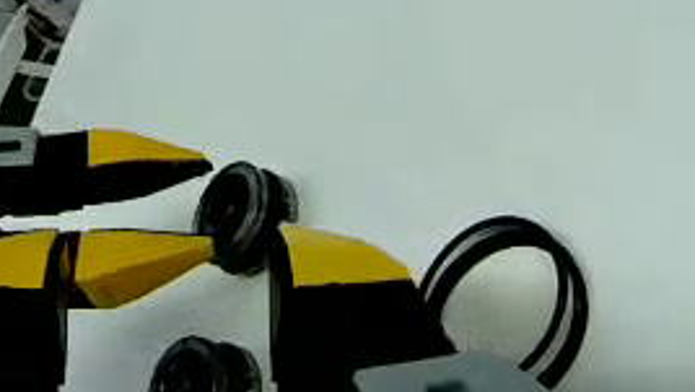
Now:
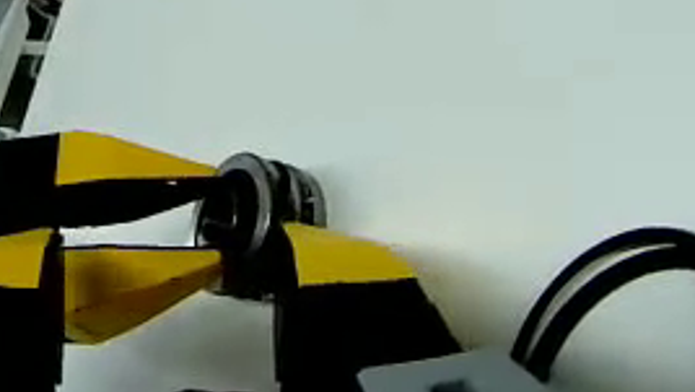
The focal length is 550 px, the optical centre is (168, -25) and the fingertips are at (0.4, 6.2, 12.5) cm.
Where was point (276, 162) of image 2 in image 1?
[265, 170]
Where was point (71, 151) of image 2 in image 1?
[97, 144]
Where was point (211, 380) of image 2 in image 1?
[209, 329]
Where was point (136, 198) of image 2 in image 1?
[151, 178]
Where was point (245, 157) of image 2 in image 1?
[241, 164]
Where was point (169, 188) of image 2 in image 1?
[177, 168]
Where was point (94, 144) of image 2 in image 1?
[117, 138]
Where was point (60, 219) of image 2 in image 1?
[89, 198]
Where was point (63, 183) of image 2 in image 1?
[95, 164]
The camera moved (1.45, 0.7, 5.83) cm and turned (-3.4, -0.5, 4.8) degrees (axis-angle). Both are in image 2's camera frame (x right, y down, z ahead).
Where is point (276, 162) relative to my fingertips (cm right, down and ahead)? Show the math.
In image 1: (265, 170)
Lens distortion: too large to triangulate
Depth by eye ≈ 14.1 cm
Right of the camera ≈ 2.9 cm
Down from the camera ≈ 5.0 cm
From the fingertips = (right, down, depth) − fingertips = (2.9, 5.0, 14.1) − (0.4, 6.2, 12.5) = (2.5, -1.2, 1.6) cm
Would closing now pinch that exact spot? no
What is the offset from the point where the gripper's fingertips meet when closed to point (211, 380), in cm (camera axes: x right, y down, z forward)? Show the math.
In image 1: (209, 329)
Lens distortion: too large to triangulate
Depth by eye ≈ 13.5 cm
Right of the camera ≈ 1.3 cm
Down from the camera ≈ 12.4 cm
From the fingertips = (right, down, depth) − fingertips = (1.3, 12.4, 13.5) − (0.4, 6.2, 12.5) = (0.9, 6.2, 1.0) cm
Would closing now pinch that exact spot? no
